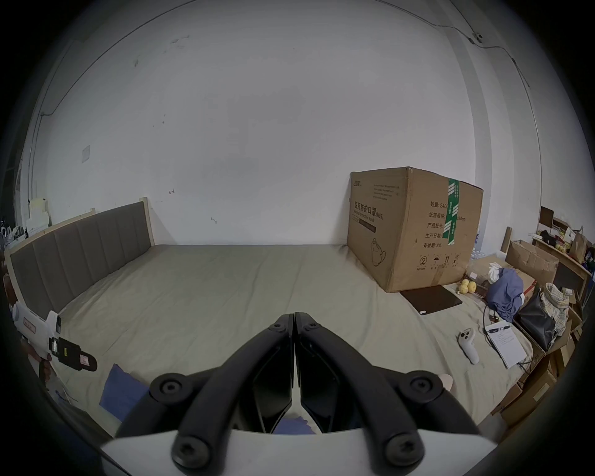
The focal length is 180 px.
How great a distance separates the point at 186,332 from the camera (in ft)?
1.337

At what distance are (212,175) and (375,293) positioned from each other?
114.5cm

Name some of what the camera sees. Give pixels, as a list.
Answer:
- white controller (466, 341)
- shirt (121, 386)

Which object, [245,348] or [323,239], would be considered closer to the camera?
[245,348]

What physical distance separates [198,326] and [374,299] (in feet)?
2.025

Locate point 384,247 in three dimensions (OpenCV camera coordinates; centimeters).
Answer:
(36.9, 3.8, 69.1)

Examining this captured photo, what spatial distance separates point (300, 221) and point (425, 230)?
0.765m

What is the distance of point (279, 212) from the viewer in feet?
3.714

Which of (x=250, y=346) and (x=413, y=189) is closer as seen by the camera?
(x=250, y=346)

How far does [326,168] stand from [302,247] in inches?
20.83

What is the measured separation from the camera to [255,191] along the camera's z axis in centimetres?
107.9

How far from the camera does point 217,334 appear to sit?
427mm

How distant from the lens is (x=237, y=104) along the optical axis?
88.5 centimetres

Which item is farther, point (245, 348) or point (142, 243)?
point (142, 243)

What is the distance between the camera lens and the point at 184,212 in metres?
1.085

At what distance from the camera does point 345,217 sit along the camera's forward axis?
3.835 feet

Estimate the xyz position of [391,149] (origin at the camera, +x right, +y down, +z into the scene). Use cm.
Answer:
(65.6, -62.4, 102.3)

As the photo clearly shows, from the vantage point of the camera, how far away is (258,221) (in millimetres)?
1141
